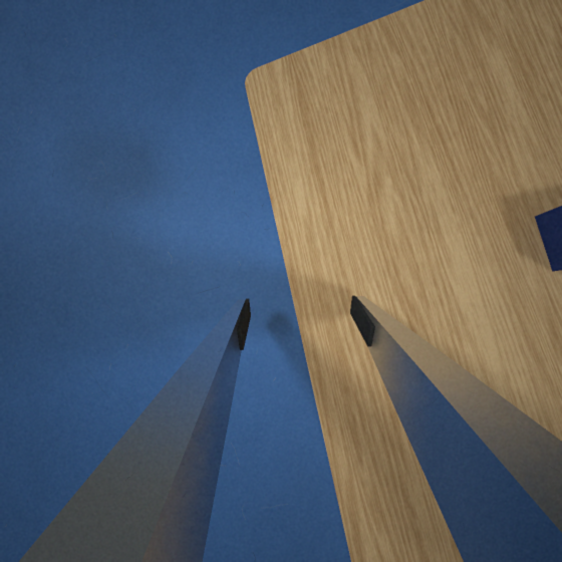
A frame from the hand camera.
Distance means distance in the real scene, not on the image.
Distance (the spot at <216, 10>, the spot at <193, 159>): 12.6 centimetres.
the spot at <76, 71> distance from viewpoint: 19.6 centimetres.
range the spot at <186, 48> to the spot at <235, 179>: 12.5 centimetres.
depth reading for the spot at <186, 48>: 17.7 centimetres.
